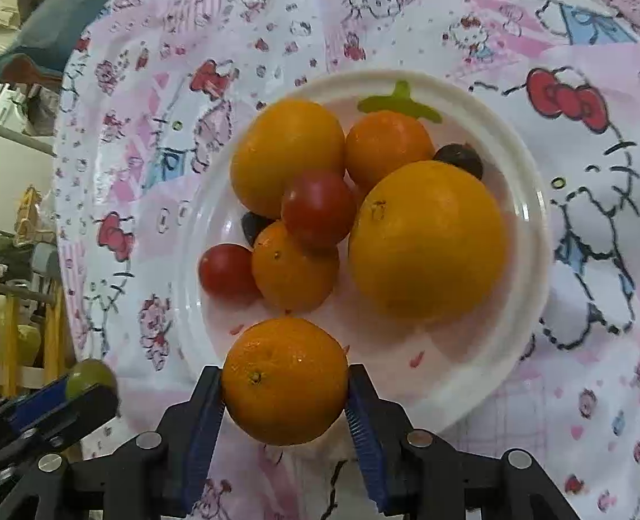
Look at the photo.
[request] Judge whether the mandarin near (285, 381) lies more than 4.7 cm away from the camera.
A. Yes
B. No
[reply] A
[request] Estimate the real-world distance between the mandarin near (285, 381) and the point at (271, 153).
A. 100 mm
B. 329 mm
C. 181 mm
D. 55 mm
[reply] A
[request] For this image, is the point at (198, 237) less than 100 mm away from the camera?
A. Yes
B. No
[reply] B
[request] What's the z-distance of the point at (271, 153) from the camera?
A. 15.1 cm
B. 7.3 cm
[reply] A
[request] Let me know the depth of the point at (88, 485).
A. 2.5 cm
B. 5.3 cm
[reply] B
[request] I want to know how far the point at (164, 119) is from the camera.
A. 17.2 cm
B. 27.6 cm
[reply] B
